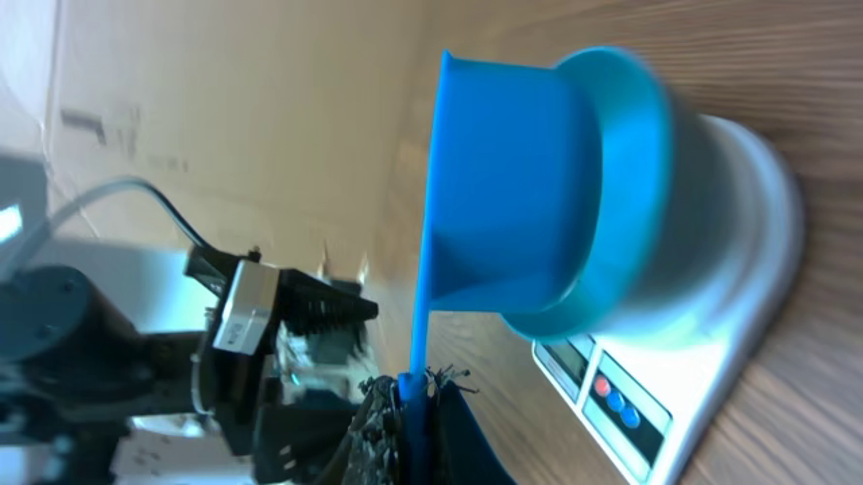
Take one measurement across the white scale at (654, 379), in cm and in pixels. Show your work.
Physical span: about 20.1 cm
Edge pixels: (590, 431), (785, 170)
Span in the image = sqrt((785 - 590)^2 + (431 - 170)^2) = 326 px
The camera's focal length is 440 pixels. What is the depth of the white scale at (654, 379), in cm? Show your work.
Distance from the camera = focal length * physical span / span in the image = 440 * 20.1 / 326 = 27.1 cm
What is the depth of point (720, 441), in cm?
23.8
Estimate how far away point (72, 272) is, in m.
0.24
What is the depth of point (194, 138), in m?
0.90
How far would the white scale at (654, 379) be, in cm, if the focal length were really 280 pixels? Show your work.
Distance from the camera = focal length * physical span / span in the image = 280 * 20.1 / 326 = 17.3 cm
